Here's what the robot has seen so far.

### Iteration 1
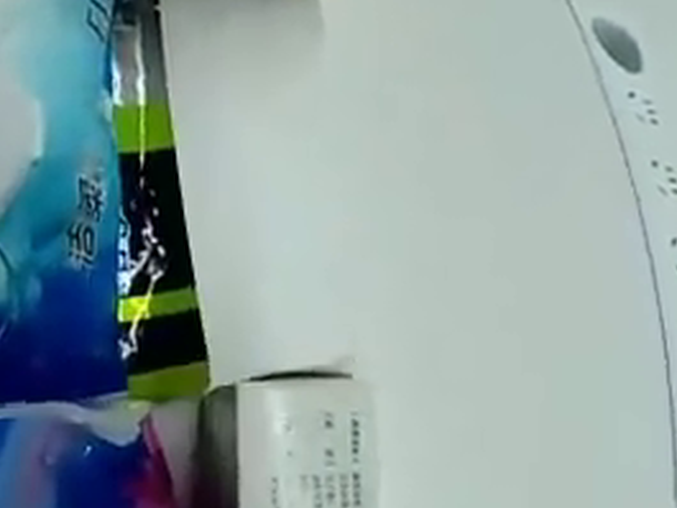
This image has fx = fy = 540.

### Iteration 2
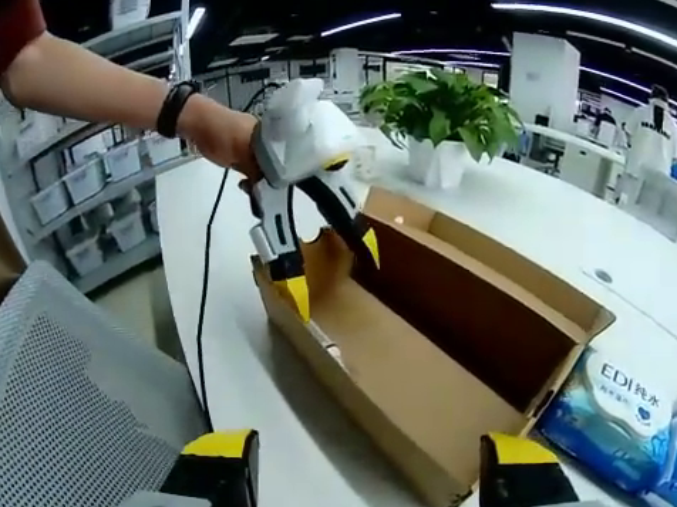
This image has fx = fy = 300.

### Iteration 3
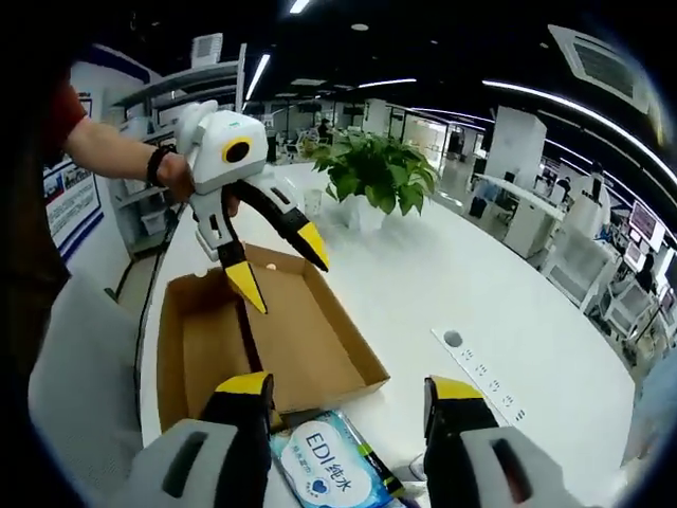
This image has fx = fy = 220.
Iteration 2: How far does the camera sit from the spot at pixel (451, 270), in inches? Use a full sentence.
Measured from the camera, the spot at pixel (451, 270) is 10.9 inches away.
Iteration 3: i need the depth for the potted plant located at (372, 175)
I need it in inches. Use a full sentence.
The potted plant located at (372, 175) sits 21.9 inches from the camera.
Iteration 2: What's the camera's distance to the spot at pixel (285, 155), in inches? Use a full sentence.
The picture puts the spot at pixel (285, 155) at a depth of 8.4 inches.
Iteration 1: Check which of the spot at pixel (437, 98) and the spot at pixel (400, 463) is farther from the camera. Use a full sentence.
Of the spot at pixel (437, 98) and the spot at pixel (400, 463), the one sitting further away is the spot at pixel (437, 98).
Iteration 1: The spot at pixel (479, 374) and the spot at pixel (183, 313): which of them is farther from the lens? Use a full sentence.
In terms of distance to the camera, between the spot at pixel (479, 374) and the spot at pixel (183, 313) the larger belongs to the spot at pixel (479, 374).
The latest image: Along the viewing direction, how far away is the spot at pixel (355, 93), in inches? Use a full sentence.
Judging by eye, the spot at pixel (355, 93) is 186.1 inches from the camera.
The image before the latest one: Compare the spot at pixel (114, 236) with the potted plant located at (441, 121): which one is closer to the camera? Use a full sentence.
Between the spot at pixel (114, 236) and the potted plant located at (441, 121), the one more in the foreground is the potted plant located at (441, 121).
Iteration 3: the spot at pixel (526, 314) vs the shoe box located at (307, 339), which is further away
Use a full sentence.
Of the spot at pixel (526, 314) and the shoe box located at (307, 339), the one with the larger depth is the spot at pixel (526, 314).
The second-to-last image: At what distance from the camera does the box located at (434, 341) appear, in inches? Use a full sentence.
The scene depth at the box located at (434, 341) is 11.7 inches.
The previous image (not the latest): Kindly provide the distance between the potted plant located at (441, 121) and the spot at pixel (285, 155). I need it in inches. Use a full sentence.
Between the potted plant located at (441, 121) and the spot at pixel (285, 155), the distance is 17.8 inches.
